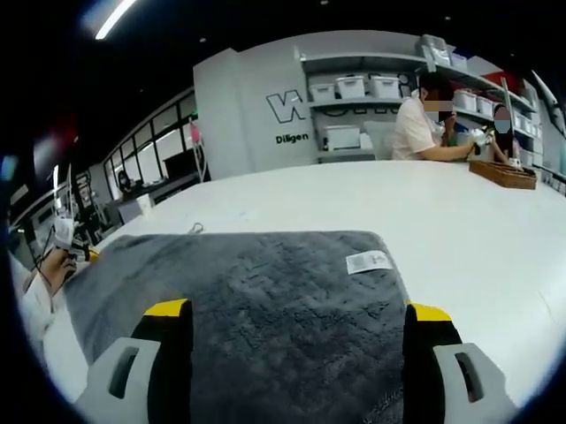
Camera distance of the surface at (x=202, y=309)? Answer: About 6.7 in
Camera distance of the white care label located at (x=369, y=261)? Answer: About 8.0 in
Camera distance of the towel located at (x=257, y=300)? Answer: About 7.0 in
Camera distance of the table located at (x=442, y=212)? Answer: About 10.7 in
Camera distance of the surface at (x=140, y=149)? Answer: About 138.4 in
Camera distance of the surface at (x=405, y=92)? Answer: About 70.3 in
